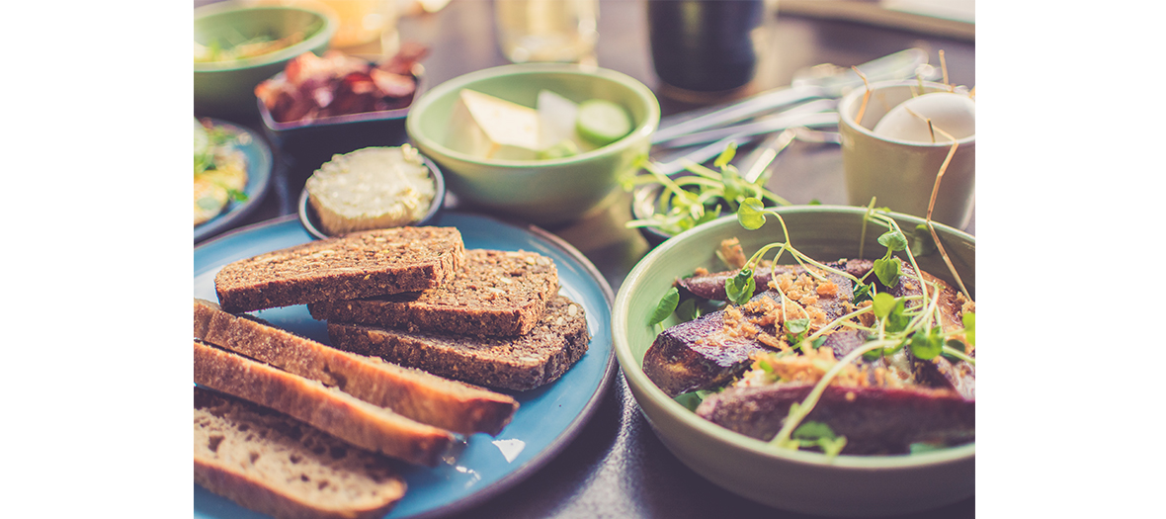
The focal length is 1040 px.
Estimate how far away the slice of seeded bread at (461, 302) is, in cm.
45.0
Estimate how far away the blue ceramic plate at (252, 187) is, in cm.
57.2
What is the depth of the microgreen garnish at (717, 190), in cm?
50.7
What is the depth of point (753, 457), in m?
0.361
